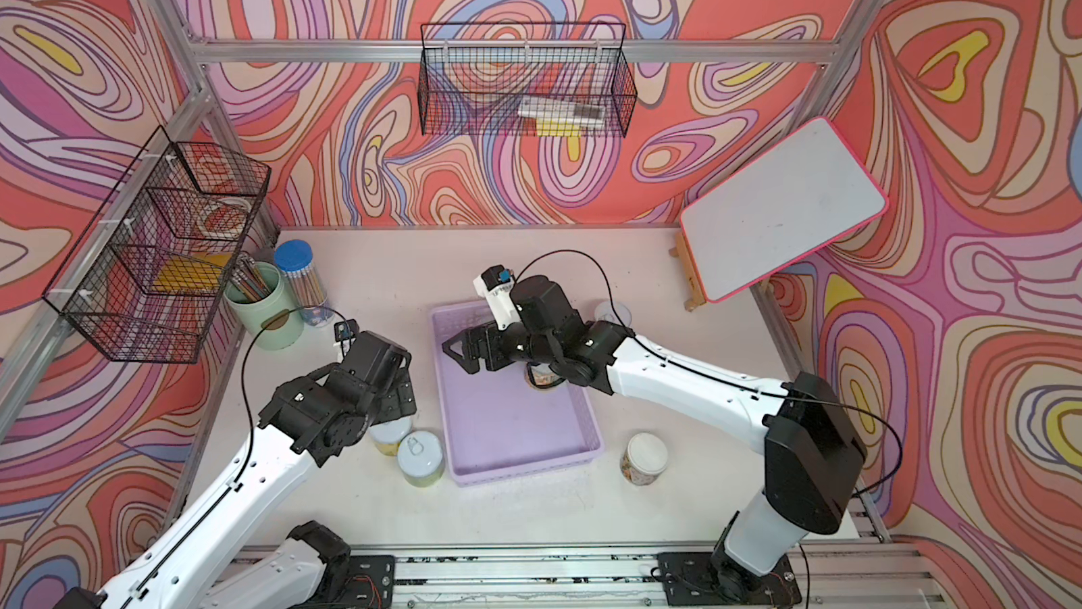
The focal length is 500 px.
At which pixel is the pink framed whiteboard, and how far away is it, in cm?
(738, 233), 110.3 cm
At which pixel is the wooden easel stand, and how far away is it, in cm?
(698, 297), 103.5 cm
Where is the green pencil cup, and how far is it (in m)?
(258, 295), 0.939 m
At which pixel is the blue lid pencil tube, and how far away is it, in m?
(294, 257), 0.908 m
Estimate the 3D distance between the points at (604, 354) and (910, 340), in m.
0.558
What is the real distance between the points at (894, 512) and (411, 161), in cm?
111.5
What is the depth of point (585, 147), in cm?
110.3
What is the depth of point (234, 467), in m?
0.462
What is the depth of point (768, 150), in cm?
105.9
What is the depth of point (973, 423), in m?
0.679
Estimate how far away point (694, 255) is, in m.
1.108
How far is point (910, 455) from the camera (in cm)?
77.7
